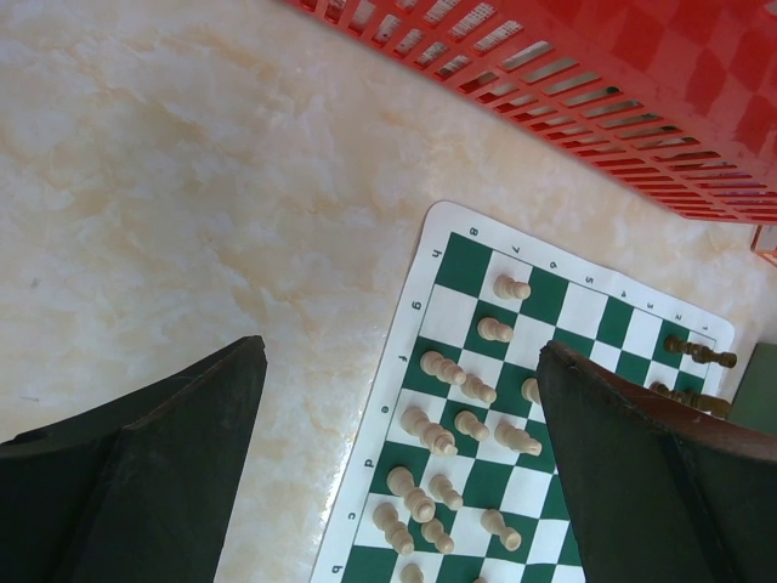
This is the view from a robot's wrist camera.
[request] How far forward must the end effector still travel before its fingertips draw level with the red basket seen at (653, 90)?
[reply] 5.3 in
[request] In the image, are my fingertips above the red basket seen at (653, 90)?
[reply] no
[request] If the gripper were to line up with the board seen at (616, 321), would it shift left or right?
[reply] right
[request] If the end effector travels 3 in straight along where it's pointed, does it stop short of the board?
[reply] yes
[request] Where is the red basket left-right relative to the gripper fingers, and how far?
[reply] right by 4.7 in
